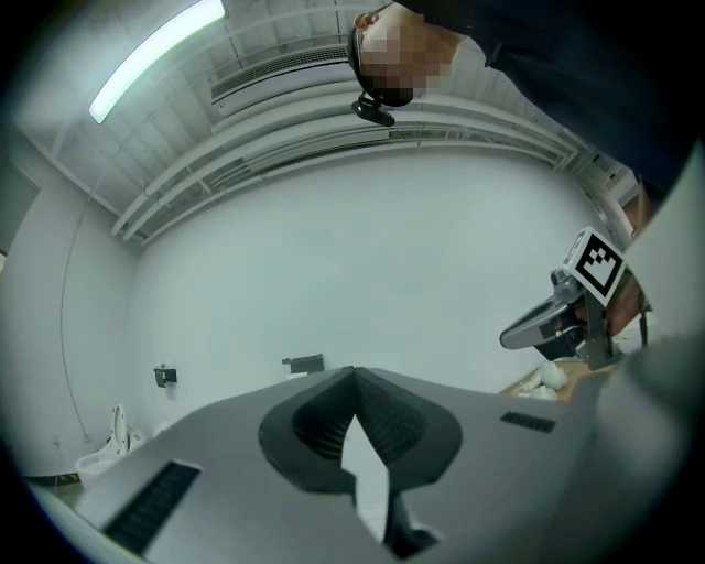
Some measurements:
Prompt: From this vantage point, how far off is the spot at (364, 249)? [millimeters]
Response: 967 mm

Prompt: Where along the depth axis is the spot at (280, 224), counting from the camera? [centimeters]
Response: 109.4 cm

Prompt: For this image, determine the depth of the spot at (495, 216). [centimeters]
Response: 99.3 cm

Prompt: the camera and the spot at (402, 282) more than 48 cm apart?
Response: Yep

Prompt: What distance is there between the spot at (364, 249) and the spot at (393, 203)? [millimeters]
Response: 436 mm

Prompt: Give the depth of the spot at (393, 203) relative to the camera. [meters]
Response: 1.076 m

